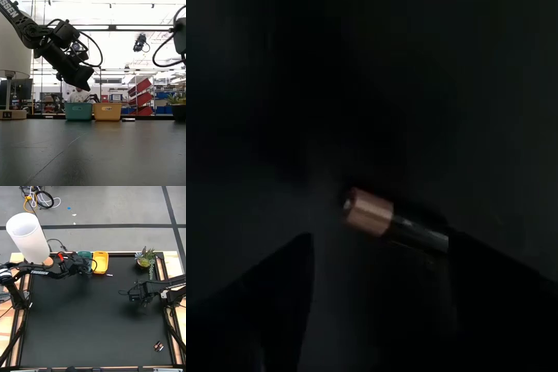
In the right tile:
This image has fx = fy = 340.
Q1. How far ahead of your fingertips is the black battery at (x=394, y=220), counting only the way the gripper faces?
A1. Estimated 2.2 cm.

